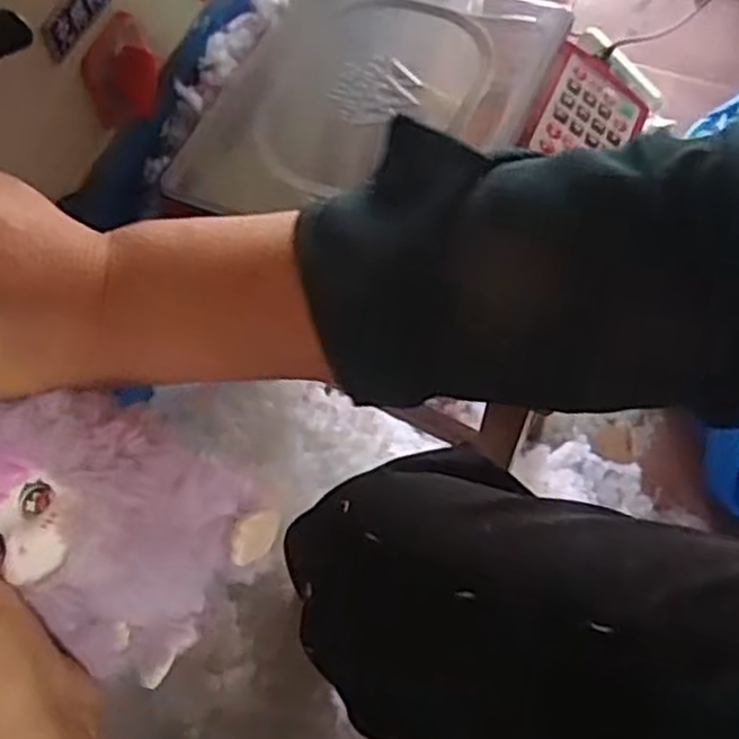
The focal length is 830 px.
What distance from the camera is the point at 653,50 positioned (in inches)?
55.50

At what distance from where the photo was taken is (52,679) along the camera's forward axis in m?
0.260

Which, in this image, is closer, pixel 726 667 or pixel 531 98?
pixel 726 667

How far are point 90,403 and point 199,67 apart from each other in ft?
1.511

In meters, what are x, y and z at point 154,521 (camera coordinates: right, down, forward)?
(-0.071, 0.051, 0.269)

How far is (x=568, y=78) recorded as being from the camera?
0.697 m

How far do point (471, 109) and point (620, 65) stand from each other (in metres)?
0.828

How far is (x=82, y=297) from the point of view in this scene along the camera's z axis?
26.9 centimetres

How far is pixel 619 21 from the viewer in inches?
60.56

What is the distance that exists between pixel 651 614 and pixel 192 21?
55.1cm

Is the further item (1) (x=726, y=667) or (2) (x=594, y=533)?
(2) (x=594, y=533)

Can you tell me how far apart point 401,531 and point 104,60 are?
15.08 inches

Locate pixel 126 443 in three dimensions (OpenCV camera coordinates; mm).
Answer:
(-80, 25, 267)

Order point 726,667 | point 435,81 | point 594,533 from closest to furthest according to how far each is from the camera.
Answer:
1. point 726,667
2. point 594,533
3. point 435,81

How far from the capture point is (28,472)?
270mm

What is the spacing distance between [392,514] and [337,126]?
313 mm

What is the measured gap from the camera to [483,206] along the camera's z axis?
28.6 cm

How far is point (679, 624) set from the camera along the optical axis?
0.422 metres

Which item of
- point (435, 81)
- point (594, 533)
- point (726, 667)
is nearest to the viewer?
point (726, 667)

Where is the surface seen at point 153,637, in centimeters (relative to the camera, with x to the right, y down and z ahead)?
(-8.2, 10.2, 30.7)

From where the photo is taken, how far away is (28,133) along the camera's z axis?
56.6 centimetres
